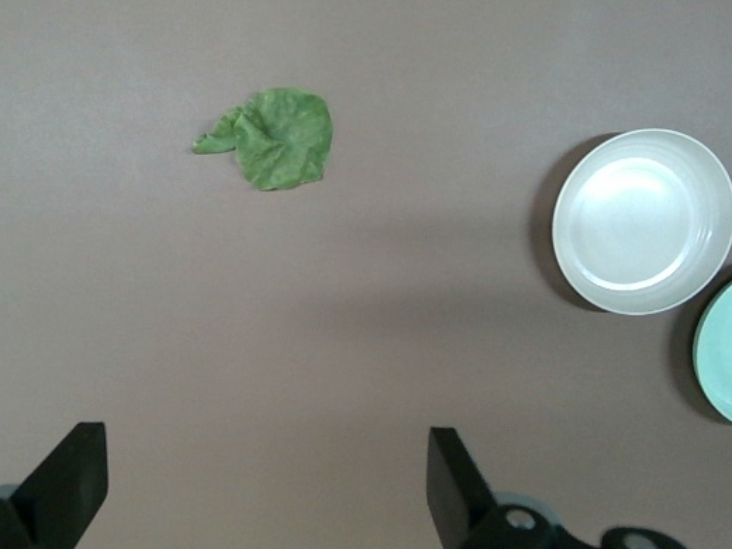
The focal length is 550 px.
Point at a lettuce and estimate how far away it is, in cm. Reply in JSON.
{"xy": [278, 140], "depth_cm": 56.1}
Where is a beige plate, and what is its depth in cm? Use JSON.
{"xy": [644, 221], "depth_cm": 58.8}
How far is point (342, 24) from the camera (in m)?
0.559
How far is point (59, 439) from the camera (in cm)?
61.1
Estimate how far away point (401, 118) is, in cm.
57.4
